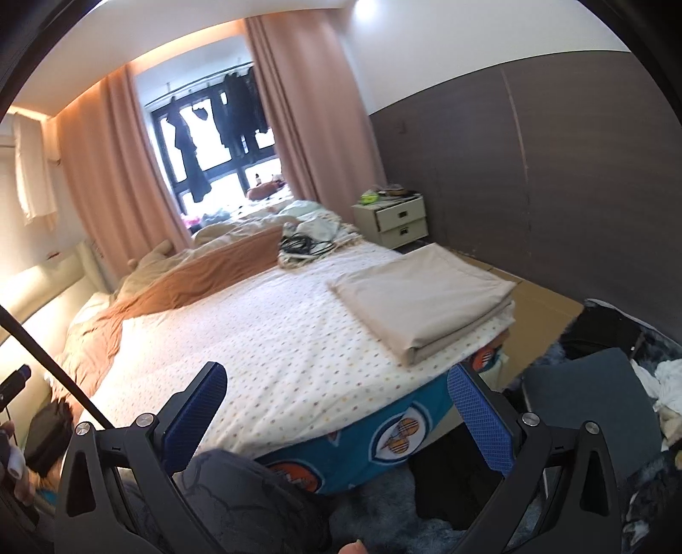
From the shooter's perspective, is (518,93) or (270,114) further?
(270,114)

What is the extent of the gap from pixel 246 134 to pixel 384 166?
1256 millimetres

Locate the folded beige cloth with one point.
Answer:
(426, 298)

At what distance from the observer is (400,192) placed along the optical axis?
1.911 m

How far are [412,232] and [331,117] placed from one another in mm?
1090

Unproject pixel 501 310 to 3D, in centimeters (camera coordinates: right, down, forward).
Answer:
(33.9, 5.2, 46.9)

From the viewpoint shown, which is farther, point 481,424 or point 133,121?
point 133,121

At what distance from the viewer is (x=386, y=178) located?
2.131m

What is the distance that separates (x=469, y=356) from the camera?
1.425 ft

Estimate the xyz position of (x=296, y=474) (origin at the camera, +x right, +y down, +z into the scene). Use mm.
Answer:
(-70, 343, 396)

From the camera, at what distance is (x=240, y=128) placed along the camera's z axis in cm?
200.7

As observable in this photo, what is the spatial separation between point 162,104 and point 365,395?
286.9 centimetres

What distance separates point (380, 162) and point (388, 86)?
0.674 meters

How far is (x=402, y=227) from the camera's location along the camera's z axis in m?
1.853

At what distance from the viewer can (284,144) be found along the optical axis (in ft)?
5.711

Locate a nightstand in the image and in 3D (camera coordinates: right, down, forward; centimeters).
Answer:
(398, 221), at (45.1, -44.4, 182.3)

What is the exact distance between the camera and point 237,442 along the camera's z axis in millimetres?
347

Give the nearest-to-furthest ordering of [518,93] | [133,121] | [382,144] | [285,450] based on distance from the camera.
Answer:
[285,450]
[518,93]
[133,121]
[382,144]

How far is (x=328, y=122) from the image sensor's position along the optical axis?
1801 mm

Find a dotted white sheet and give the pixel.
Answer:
[277, 341]
